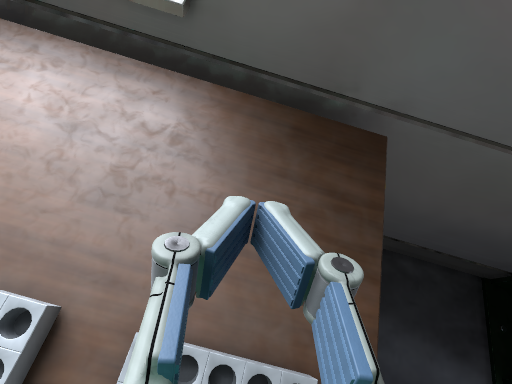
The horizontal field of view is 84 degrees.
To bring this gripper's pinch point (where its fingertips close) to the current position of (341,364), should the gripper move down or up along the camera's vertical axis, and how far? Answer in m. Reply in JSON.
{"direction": "down", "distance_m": 0.026}

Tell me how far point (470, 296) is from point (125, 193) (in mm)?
1585

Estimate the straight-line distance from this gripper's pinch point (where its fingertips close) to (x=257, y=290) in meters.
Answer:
0.34

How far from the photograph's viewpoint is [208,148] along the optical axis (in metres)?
0.53

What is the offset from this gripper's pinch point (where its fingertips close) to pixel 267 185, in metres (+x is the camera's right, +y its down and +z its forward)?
(0.022, -0.029, 0.391)

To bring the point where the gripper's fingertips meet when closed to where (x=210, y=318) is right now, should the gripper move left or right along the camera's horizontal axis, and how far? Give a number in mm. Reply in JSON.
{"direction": "left", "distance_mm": 65}

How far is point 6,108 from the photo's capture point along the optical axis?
1.641ft

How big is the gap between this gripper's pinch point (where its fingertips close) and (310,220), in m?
0.39

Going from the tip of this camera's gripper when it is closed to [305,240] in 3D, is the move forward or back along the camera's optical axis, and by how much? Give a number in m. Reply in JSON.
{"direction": "back", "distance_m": 0.021}

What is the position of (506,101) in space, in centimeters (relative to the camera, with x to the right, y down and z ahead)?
(48.6, -17.6, 55.3)

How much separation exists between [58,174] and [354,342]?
53.1cm

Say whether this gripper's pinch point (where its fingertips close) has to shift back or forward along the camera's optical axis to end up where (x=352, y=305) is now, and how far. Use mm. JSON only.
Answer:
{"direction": "back", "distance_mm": 45}

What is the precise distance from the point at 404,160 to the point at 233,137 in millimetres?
503

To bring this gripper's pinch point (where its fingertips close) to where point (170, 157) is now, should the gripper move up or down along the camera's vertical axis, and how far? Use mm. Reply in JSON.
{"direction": "up", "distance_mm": 79}

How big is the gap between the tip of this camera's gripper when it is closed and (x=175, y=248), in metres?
0.05

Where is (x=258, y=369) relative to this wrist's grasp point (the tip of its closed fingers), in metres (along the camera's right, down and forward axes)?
(0.004, 0.208, 0.236)

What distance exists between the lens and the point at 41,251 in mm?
415

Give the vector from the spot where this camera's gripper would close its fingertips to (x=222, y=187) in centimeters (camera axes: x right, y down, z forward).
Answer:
(-5.8, -2.5, 37.6)

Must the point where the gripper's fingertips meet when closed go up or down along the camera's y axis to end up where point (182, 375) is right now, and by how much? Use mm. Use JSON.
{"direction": "down", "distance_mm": 221}

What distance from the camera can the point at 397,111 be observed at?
640mm
